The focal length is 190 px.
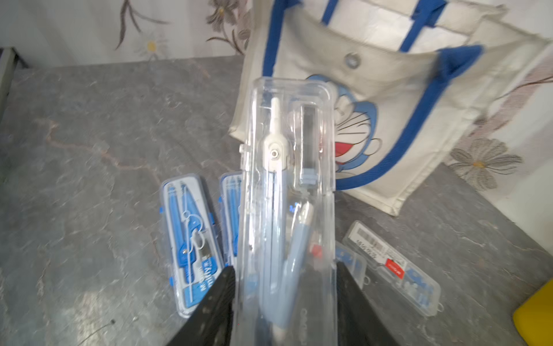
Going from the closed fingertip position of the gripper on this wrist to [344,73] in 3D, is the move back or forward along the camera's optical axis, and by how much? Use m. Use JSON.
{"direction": "forward", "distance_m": 0.060}

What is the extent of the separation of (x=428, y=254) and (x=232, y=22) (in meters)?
0.649

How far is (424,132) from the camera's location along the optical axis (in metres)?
0.215

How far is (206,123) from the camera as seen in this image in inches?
14.58

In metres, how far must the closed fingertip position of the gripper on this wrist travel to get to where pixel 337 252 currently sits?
0.178

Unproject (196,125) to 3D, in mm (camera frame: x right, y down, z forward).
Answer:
(-156, -75, 363)

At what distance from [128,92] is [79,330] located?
1.195 ft

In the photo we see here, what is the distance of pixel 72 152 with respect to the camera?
28.3 centimetres

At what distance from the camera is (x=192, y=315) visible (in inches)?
2.60

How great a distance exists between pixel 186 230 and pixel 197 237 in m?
0.016

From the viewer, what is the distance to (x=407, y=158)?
24.2 centimetres

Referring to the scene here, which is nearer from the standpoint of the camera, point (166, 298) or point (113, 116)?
point (166, 298)

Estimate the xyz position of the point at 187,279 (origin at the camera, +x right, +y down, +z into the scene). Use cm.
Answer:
(-9.9, 11.1, 20.8)

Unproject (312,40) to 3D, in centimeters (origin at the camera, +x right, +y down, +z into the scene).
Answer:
(2.6, -9.6, 15.8)

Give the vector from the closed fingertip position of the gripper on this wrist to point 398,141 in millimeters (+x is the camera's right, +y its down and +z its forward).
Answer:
(113, -74, 92)

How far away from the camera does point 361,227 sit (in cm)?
27.5

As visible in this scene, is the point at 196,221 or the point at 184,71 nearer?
the point at 196,221

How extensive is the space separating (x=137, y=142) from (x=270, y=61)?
0.261 meters

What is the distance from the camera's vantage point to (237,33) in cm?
55.5

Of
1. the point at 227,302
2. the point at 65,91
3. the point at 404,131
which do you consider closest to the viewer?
the point at 227,302

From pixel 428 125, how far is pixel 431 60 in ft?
0.312

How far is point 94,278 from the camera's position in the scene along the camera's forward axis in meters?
0.203

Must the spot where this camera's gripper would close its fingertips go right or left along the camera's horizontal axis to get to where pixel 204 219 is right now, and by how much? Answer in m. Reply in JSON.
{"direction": "left", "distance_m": 0.097}

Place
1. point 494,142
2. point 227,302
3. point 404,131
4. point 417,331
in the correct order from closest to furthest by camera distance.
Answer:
point 227,302
point 404,131
point 417,331
point 494,142

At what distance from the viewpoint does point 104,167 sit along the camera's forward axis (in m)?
0.280

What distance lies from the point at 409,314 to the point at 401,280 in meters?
0.036
